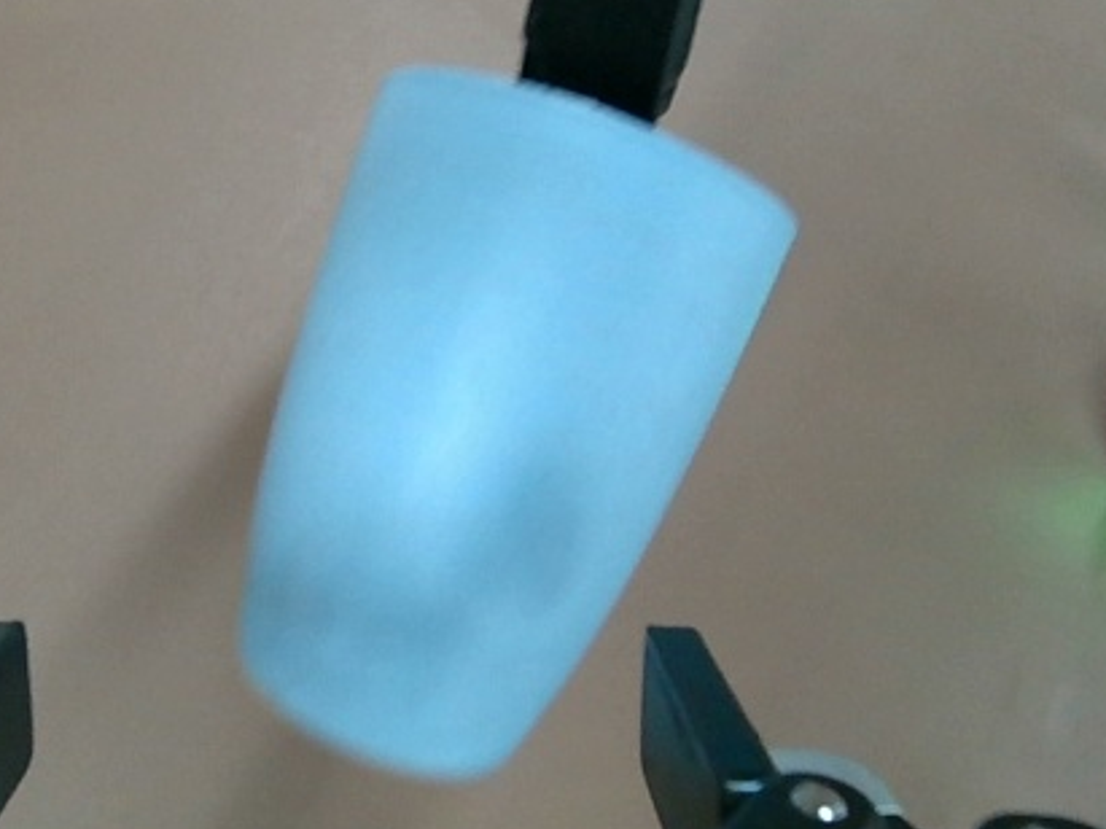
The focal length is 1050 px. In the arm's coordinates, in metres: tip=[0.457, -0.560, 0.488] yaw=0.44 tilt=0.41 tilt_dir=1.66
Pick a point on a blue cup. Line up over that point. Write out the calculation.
Blue cup: at (544, 283)
Where the gripper would land: (317, 673)
Error right in the picture ≈ 0.040 m
Error up in the picture ≈ 0.071 m
Picture right, in the arm's axes = (cos(yaw), sin(yaw)) = (cos(0.44), sin(0.44)) = (0.905, 0.426)
Picture up, in the arm's axes = (-sin(yaw), cos(yaw)) = (-0.426, 0.905)
Move = error right × picture right + error up × picture up = 0.040 × (0.905, 0.426) + 0.071 × (-0.426, 0.905) = (0.006, 0.081) m
Target = tip + move = (0.457, -0.560) + (0.006, 0.081) = (0.463, -0.479) m
Length of the move = √(0.006² + 0.081²) = 0.081 m
Lined up before the move (within 0.02 m)? 0.081 ≥ 0.02, so no
